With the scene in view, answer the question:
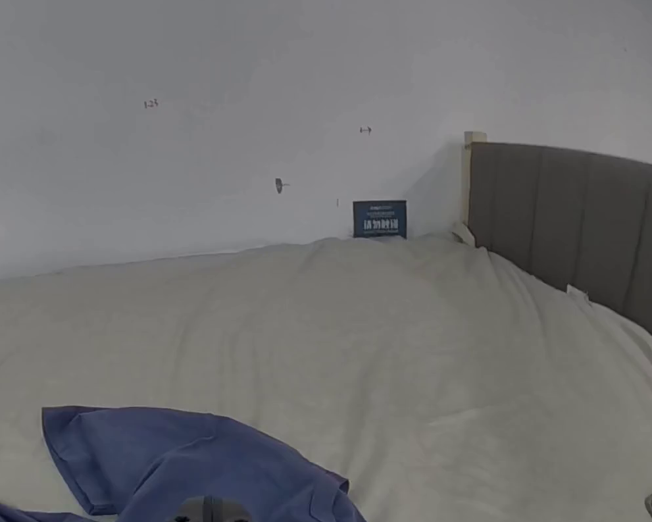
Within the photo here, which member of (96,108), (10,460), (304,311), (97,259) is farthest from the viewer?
(97,259)

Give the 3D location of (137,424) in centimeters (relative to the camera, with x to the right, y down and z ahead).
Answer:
(-17.6, 15.6, 30.1)

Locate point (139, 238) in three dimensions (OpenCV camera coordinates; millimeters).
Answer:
(-548, -82, 1023)

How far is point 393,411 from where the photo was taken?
382 mm

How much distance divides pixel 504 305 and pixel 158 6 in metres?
1.13

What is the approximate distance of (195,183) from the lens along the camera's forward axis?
1.03m

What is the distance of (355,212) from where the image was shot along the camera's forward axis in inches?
45.68

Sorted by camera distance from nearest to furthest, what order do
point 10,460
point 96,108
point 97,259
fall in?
1. point 10,460
2. point 96,108
3. point 97,259

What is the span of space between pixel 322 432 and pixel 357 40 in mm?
1078

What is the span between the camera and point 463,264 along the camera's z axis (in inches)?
34.48

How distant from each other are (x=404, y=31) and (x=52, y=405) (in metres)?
1.28

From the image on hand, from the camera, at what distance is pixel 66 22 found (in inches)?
31.64

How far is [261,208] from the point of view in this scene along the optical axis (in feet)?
3.58

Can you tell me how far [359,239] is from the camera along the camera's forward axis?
112.1 centimetres

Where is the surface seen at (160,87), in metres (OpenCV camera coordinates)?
(-0.425, -0.516, 0.936)

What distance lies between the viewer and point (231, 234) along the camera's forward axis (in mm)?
1088

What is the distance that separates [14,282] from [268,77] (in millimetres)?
954

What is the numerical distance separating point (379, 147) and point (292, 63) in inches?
13.69

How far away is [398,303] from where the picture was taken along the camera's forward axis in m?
0.66

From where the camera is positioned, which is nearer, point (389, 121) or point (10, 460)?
point (10, 460)

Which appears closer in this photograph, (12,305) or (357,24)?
(12,305)

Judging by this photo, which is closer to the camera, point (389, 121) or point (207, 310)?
point (207, 310)

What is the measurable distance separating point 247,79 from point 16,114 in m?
0.71
